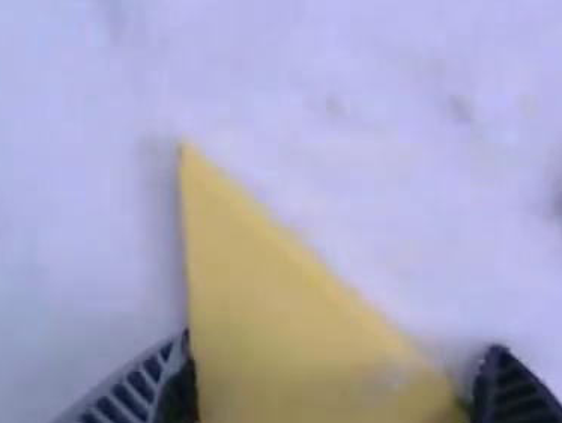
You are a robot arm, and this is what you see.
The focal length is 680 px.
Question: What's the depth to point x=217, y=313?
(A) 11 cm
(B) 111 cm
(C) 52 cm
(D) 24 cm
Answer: A

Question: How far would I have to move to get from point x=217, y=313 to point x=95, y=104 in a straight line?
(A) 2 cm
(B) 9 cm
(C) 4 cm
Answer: C

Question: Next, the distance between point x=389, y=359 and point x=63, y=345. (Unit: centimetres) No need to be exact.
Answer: 6 cm

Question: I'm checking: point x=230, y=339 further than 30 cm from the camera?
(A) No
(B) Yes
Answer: A

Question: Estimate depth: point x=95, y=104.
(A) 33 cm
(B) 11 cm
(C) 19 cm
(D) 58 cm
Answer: B

